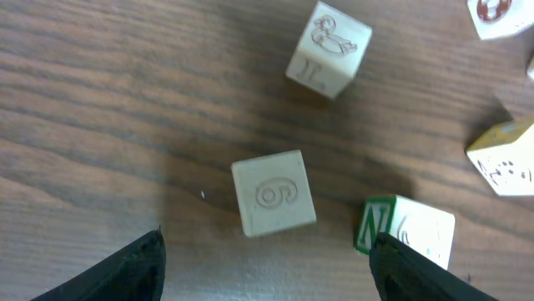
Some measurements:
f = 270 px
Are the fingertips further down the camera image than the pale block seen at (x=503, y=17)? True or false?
True.
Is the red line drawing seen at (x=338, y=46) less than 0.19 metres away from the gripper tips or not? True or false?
true
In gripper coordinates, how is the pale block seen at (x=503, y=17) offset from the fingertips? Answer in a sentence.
The TCP reaches the pale block seen at (x=503, y=17) after a tool-frame translation of 0.144 metres right, 0.073 metres up and 0.114 metres forward.
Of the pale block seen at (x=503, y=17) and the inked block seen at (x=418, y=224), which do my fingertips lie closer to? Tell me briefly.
Nearer: the inked block
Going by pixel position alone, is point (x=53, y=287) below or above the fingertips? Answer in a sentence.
Point (x=53, y=287) appears below the fingertips in the shot.
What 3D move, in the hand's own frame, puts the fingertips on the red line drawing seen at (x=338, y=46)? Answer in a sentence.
You'd move 0.034 metres right, 0.060 metres up and 0.067 metres forward.
